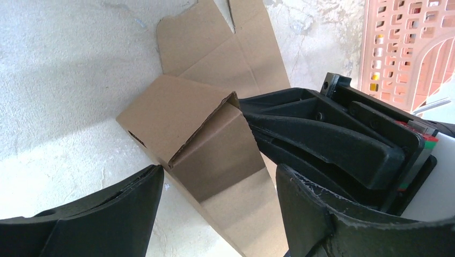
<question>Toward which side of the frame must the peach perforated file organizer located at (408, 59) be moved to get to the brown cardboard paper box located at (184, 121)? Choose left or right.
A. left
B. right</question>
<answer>A.</answer>
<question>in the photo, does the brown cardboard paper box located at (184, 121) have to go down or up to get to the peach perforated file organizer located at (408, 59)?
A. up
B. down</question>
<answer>A.</answer>
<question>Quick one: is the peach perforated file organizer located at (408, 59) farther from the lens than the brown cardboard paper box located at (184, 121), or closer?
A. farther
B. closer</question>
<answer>A.</answer>
